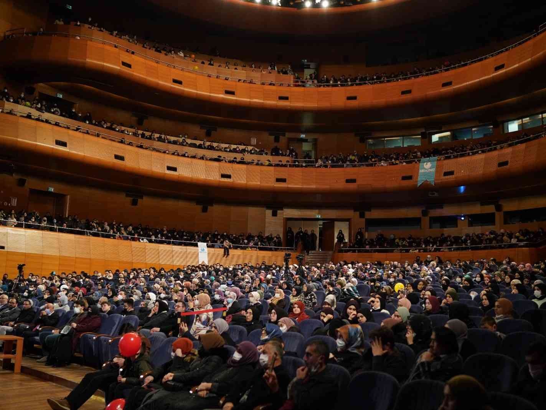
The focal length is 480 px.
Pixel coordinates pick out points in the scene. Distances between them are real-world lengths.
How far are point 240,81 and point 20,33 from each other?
922 centimetres

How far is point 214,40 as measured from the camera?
83.5 ft

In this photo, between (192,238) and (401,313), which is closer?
(401,313)

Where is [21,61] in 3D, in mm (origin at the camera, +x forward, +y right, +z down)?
(18127, -9486, -5394)

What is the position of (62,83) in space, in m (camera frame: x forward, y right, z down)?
(20.47, -8.97, -5.18)

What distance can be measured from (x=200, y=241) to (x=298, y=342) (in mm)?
16551

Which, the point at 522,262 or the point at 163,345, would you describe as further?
the point at 522,262

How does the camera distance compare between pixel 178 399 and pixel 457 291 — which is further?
pixel 457 291

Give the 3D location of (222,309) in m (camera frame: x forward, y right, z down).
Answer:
(6.53, -0.69, 1.42)

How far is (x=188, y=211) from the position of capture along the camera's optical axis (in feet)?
77.6

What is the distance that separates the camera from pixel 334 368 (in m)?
3.45

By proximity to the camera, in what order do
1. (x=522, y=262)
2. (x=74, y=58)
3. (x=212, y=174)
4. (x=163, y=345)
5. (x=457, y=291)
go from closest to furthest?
(x=163, y=345), (x=457, y=291), (x=522, y=262), (x=74, y=58), (x=212, y=174)

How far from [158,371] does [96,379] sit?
72 cm

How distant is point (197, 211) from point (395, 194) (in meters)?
9.56

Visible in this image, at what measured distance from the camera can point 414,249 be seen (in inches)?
778

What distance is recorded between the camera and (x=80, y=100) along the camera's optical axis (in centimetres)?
2129

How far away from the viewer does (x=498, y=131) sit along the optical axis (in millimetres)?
20949

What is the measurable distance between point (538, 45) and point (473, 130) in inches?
220

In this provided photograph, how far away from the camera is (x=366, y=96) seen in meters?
22.2

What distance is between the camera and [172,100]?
2178cm

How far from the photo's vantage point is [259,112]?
23161 millimetres

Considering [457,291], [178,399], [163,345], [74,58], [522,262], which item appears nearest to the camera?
[178,399]

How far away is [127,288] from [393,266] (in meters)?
7.68
